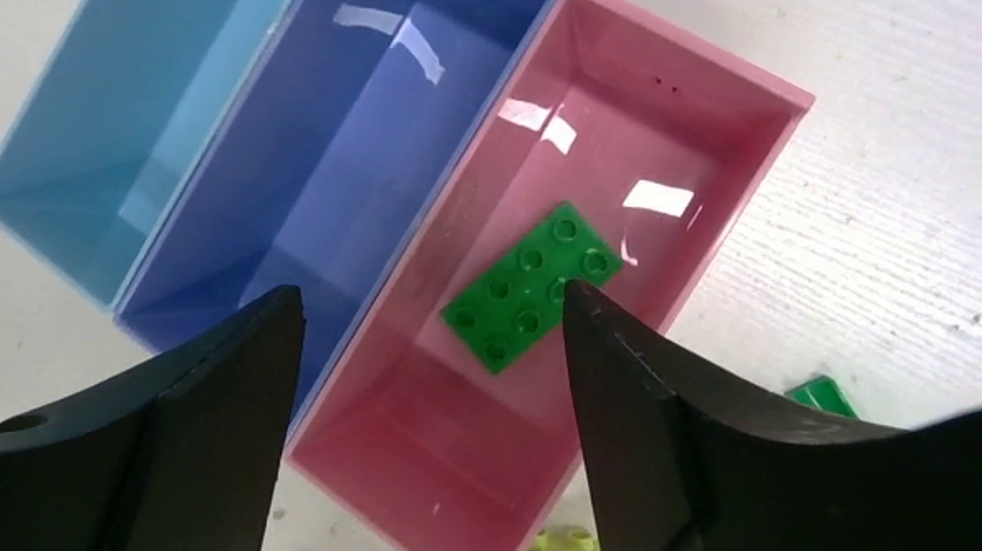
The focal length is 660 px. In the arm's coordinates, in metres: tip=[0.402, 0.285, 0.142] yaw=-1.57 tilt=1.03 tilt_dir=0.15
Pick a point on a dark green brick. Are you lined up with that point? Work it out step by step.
Dark green brick: pixel (532, 285)
Spot straight below the gripper: (503, 297)
Error right in the image ≈ 0.011 m
Error up in the image ≈ 0.004 m
Image right, in the arm's axes = (cos(yaw), sin(yaw)) = (cos(-1.57), sin(-1.57)) = (0.001, -1.000)
Image up, in the arm's axes = (-sin(yaw), cos(yaw)) = (1.000, 0.001)
Move = error right · image right + error up · image up = 0.011 · (0.001, -1.000) + 0.004 · (1.000, 0.001) = (0.004, -0.011) m
Target = tip + move = (0.402, 0.285) + (0.004, -0.011) = (0.406, 0.274) m
Distance to move = √(0.004² + (-0.011)²) = 0.012 m
Lined up (within 0.02 m)? 0.012 < 0.02, so yes
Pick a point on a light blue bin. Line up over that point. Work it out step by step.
Light blue bin: pixel (171, 25)
Spot straight below the gripper: (503, 297)
Error right in the image ≈ -0.132 m
Error up in the image ≈ 0.111 m
Image right, in the arm's axes = (cos(yaw), sin(yaw)) = (cos(-1.57), sin(-1.57)) = (0.001, -1.000)
Image up, in the arm's axes = (-sin(yaw), cos(yaw)) = (1.000, 0.001)
Move = error right · image right + error up · image up = -0.132 · (0.001, -1.000) + 0.111 · (1.000, 0.001) = (0.111, 0.132) m
Target = tip + move = (0.402, 0.285) + (0.111, 0.132) = (0.513, 0.417) m
Distance to move = √(0.111² + 0.132²) = 0.172 m
Lined up already (within 0.02 m)? 0.172 ≥ 0.02, so no
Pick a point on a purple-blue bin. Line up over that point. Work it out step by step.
Purple-blue bin: pixel (353, 108)
Spot straight below the gripper: (503, 297)
Error right in the image ≈ -0.063 m
Error up in the image ≈ 0.078 m
Image right, in the arm's axes = (cos(yaw), sin(yaw)) = (cos(-1.57), sin(-1.57)) = (0.001, -1.000)
Image up, in the arm's axes = (-sin(yaw), cos(yaw)) = (1.000, 0.001)
Move = error right · image right + error up · image up = -0.063 · (0.001, -1.000) + 0.078 · (1.000, 0.001) = (0.078, 0.063) m
Target = tip + move = (0.402, 0.285) + (0.078, 0.063) = (0.480, 0.348) m
Distance to move = √(0.078² + 0.063²) = 0.100 m
Lined up already (within 0.02 m)? 0.100 ≥ 0.02, so no
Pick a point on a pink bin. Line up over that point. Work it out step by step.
Pink bin: pixel (676, 55)
Spot straight below the gripper: (503, 297)
Error right in the image ≈ 0.060 m
Error up in the image ≈ 0.066 m
Image right, in the arm's axes = (cos(yaw), sin(yaw)) = (cos(-1.57), sin(-1.57)) = (0.001, -1.000)
Image up, in the arm's axes = (-sin(yaw), cos(yaw)) = (1.000, 0.001)
Move = error right · image right + error up · image up = 0.060 · (0.001, -1.000) + 0.066 · (1.000, 0.001) = (0.066, -0.060) m
Target = tip + move = (0.402, 0.285) + (0.066, -0.060) = (0.468, 0.225) m
Distance to move = √(0.066² + (-0.060)²) = 0.089 m
Lined up already (within 0.02 m)? 0.089 ≥ 0.02, so no
